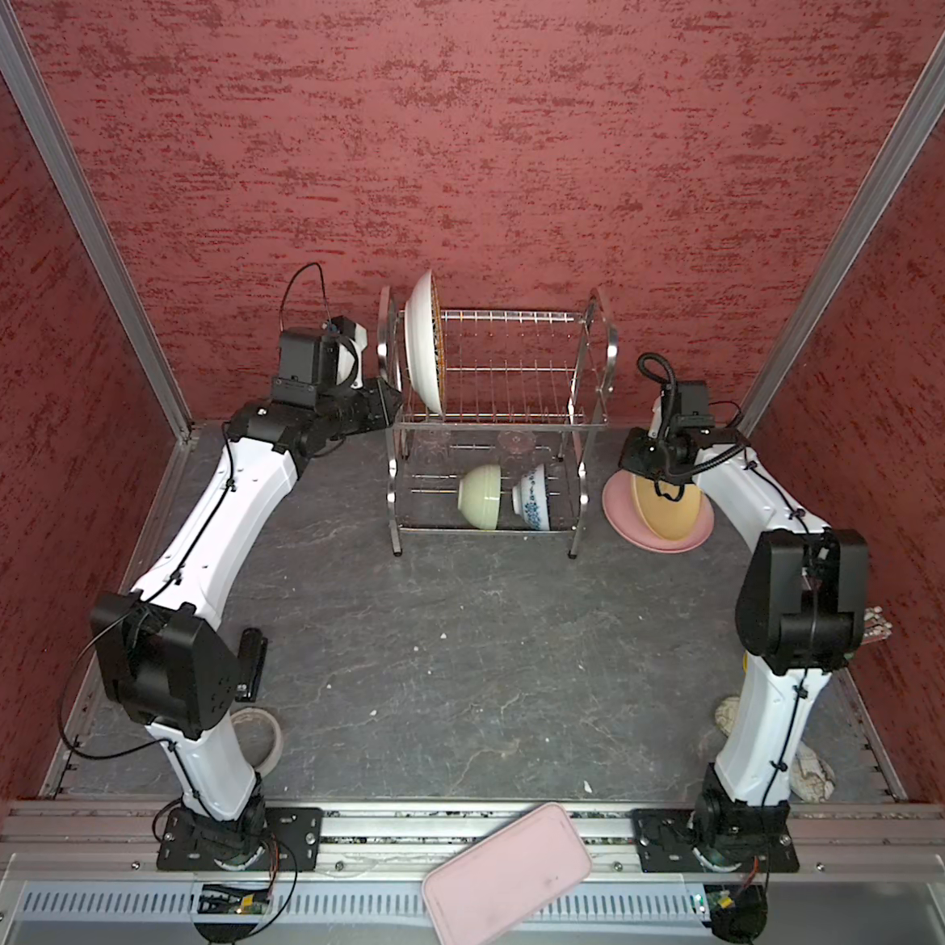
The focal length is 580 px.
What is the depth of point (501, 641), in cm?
93.4
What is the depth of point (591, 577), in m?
1.012
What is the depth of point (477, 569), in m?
1.023
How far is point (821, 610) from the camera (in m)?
0.556
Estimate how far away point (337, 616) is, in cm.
96.2
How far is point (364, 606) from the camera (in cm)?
97.0
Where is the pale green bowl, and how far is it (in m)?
(478, 494), 0.948 m
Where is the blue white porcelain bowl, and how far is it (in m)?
(530, 499), 0.946 m
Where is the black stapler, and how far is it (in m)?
(254, 644), 0.905 m
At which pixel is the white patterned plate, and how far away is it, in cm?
(420, 321), 74.9 cm
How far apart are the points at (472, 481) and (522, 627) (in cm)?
25.2
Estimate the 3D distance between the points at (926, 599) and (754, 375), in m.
0.522
